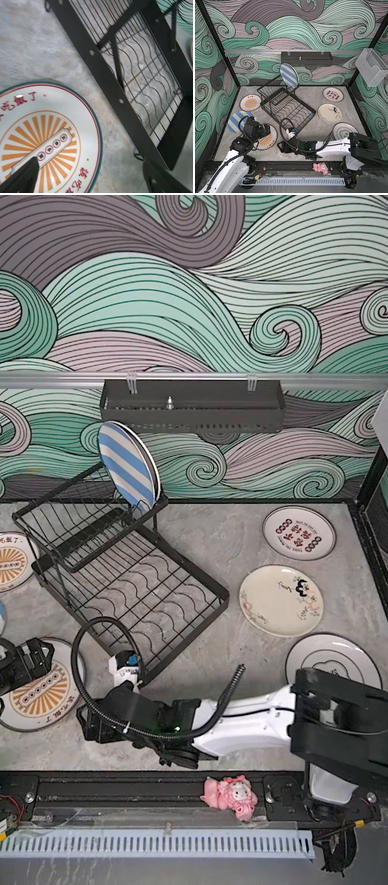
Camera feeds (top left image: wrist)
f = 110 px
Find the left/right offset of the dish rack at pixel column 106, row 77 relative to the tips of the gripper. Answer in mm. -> 31 mm to the right
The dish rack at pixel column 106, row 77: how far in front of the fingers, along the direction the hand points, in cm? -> roughly 13.0 cm
